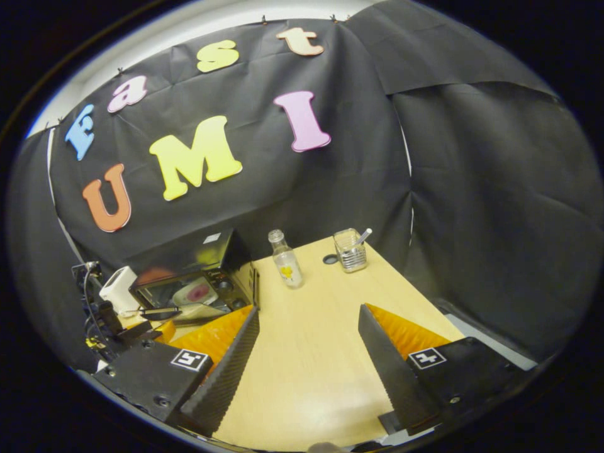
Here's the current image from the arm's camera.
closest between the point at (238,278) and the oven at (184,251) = the point at (238,278)
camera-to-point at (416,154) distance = 74.3 centimetres
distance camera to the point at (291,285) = 56.3 centimetres
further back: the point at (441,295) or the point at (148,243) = the point at (441,295)
